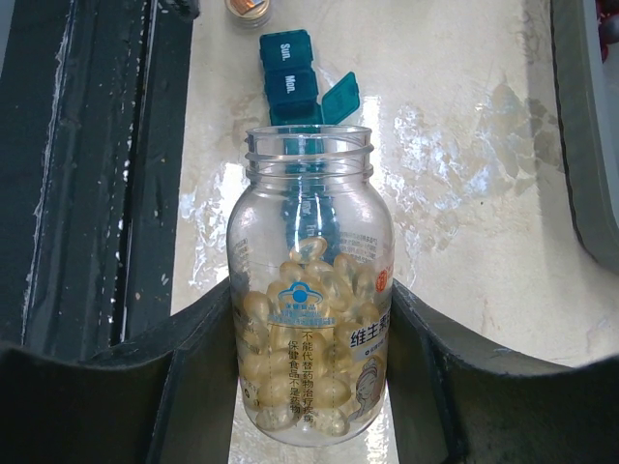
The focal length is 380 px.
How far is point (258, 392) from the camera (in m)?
0.113
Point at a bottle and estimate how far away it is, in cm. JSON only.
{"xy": [310, 226], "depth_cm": 9.7}
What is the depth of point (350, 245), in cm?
10.0
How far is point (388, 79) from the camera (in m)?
0.320
